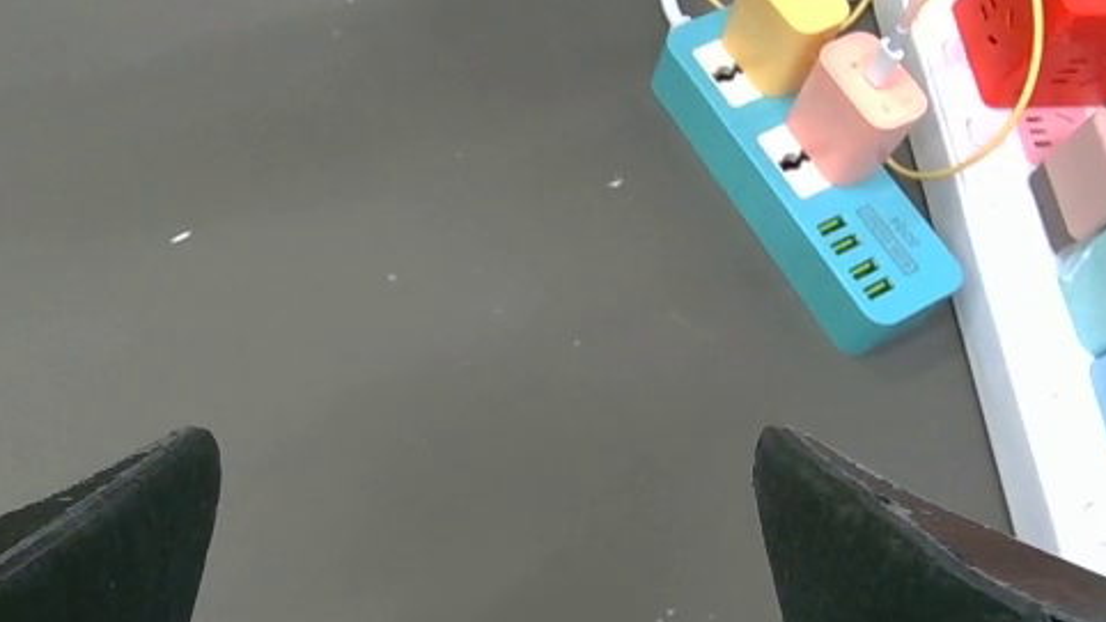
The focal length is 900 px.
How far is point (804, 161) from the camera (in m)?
0.370
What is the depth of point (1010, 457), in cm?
34.3
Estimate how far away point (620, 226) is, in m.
0.387
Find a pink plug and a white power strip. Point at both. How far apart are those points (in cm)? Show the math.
Pink plug: pixel (861, 99), depth ~ 33.2 cm
White power strip: pixel (1065, 483), depth ~ 32.4 cm
Gap in the image plane ~ 15.9 cm
Depth gap = 33.2 - 32.4 = 0.8 cm
Total distance = sqrt(gap in the image plane**2 + depth gap**2) = sqrt(15.9**2 + 0.8**2) = 15.9 cm
